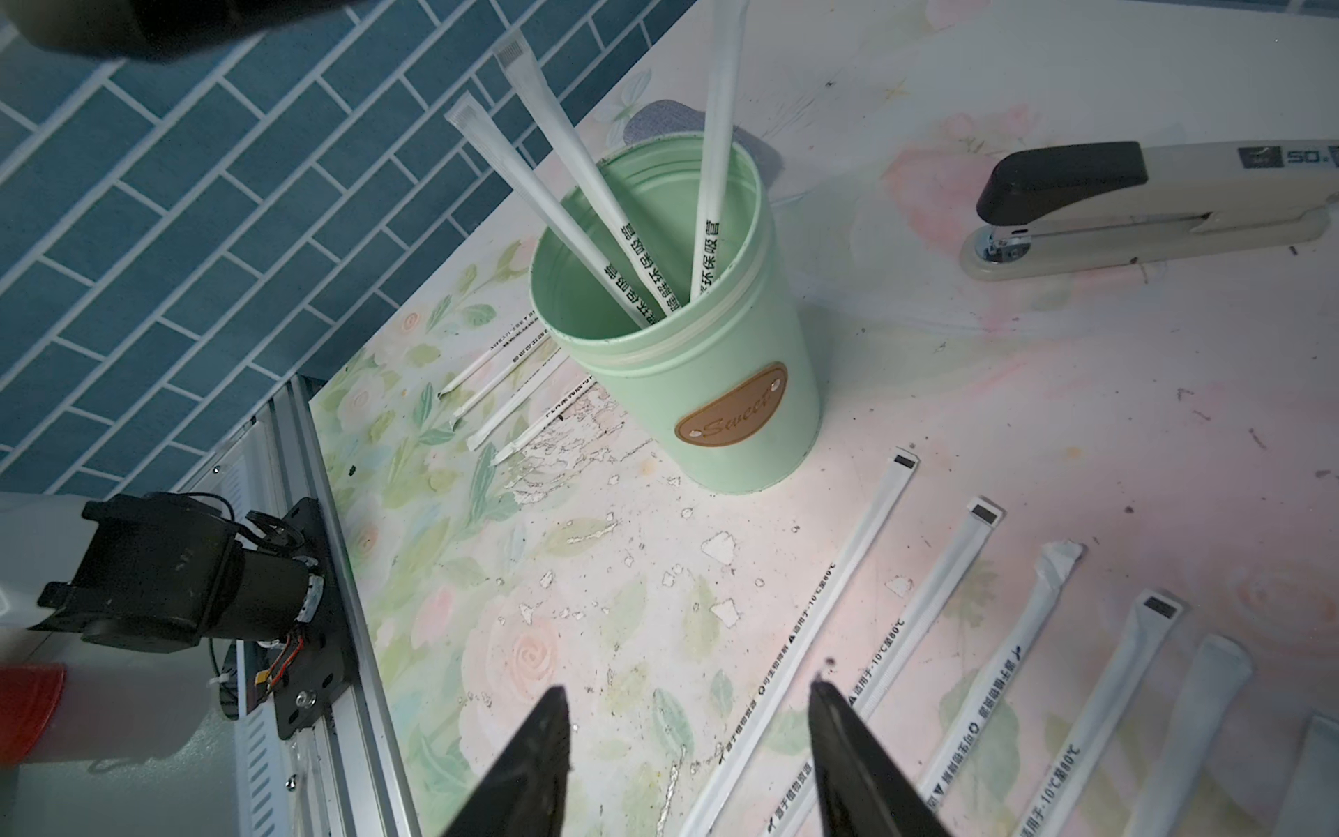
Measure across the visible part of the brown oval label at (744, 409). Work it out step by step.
Actual span ≈ 5.5 cm
Opposite edges: (690, 443), (786, 384)
Span in the image = √((786 − 690)² + (443 − 384)²) = 113 px
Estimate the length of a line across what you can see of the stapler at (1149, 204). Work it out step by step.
Actual span ≈ 5.8 cm
Opposite edges: (1143, 148), (1156, 260)
Span in the image = √((1156 − 1143)² + (260 − 148)²) = 113 px
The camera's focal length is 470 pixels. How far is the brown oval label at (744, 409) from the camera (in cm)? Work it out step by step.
Distance = focal length × actual span ÷ span in the image = 470 × 5.5 ÷ 113 = 22.9 cm
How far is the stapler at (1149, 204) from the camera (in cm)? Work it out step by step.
Distance = focal length × actual span ÷ span in the image = 470 × 5.8 ÷ 113 = 24.1 cm
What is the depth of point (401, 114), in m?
0.51
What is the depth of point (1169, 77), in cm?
30.1
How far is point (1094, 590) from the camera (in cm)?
21.4
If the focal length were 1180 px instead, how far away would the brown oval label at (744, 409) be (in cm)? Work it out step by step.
Distance = focal length × actual span ÷ span in the image = 1180 × 5.5 ÷ 113 = 57.4 cm
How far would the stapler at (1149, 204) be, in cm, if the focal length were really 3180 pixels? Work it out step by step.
Distance = focal length × actual span ÷ span in the image = 3180 × 5.8 ÷ 113 = 163.2 cm
